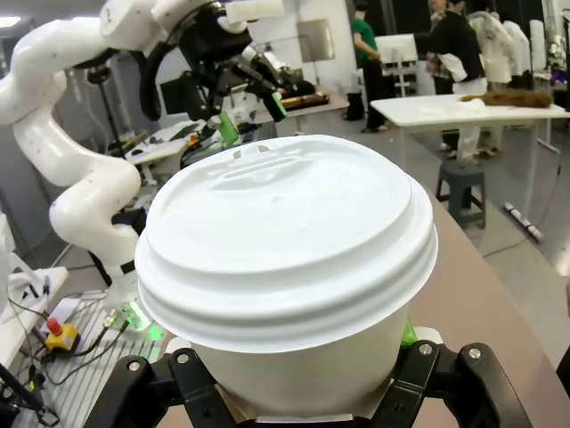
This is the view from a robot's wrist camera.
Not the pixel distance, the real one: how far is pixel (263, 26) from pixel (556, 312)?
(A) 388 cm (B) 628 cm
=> B
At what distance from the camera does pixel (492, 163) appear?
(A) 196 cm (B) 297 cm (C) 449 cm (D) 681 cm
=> B
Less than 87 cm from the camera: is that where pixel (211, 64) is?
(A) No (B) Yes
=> B
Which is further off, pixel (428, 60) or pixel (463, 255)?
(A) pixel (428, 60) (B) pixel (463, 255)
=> A
